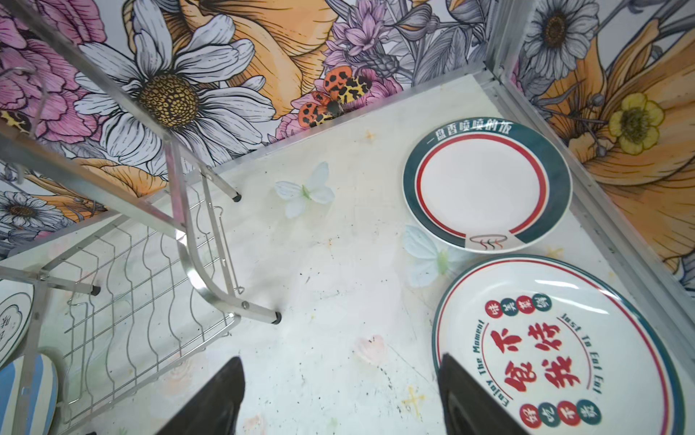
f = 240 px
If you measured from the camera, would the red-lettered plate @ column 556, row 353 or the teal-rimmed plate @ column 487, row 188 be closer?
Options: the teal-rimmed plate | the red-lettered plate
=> the red-lettered plate
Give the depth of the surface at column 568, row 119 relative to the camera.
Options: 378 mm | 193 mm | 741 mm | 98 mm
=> 378 mm
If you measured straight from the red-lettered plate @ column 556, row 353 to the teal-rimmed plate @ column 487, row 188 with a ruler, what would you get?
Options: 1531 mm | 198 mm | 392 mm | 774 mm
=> 198 mm
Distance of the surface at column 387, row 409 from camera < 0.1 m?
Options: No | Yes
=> No
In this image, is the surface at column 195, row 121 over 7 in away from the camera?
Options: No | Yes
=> Yes
